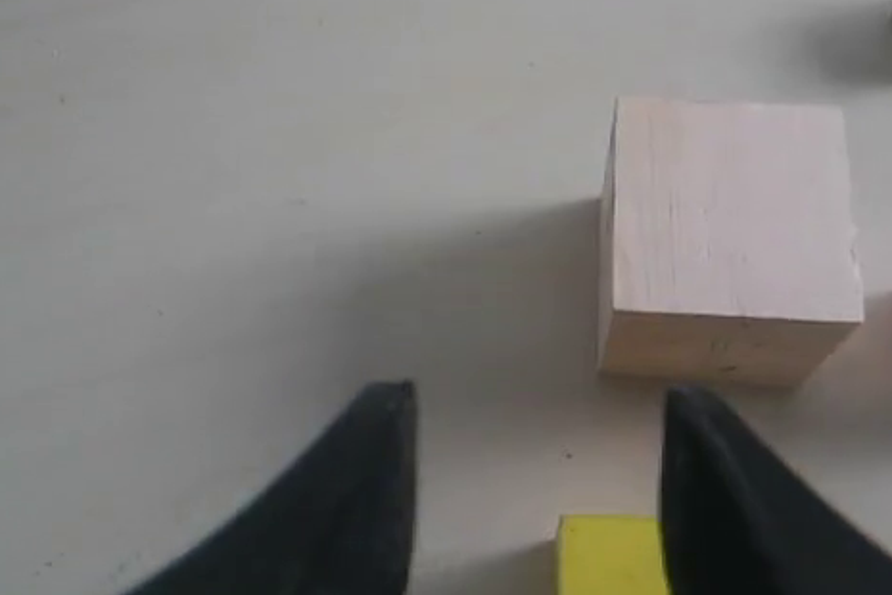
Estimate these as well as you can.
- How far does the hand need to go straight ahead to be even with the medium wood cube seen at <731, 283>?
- 16.9 centimeters along the approach axis.
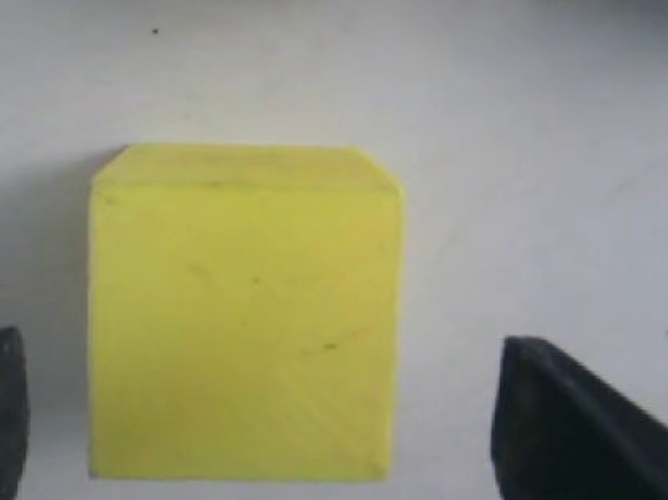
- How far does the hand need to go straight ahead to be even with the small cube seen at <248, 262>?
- 2.5 centimeters along the approach axis.
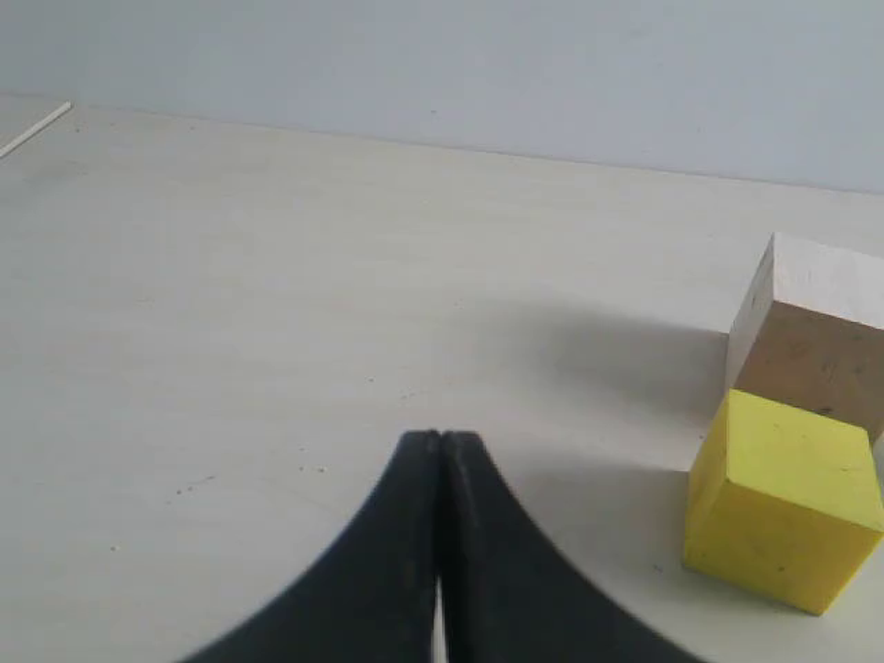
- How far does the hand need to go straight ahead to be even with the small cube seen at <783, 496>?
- 12.2 centimeters along the approach axis.
